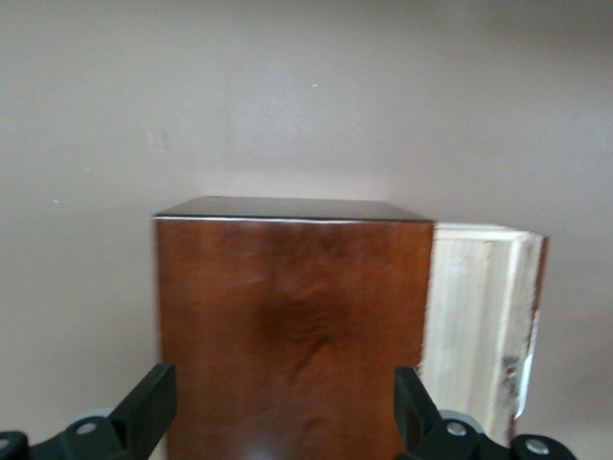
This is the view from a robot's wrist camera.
What distance is there between the point at (145, 442) and the point at (578, 377), in mm? Leave out the unit. 741
1000 millimetres — is the point at (492, 425) closer than that to the camera? Write 1 for yes and 0 for no. 1
In the actual world, the point at (107, 232) is how far from the point at (492, 425), in mm? Leave out the unit. 568
What's the distance to the point at (153, 116) from the camera position, in mm? Leave out the unit. 505
What's the camera depth reading for the point at (575, 143), in mm? Leave out the unit. 557
how far the point at (153, 116) from the point at (575, 143)
Give it in mm. Leave out the unit. 618
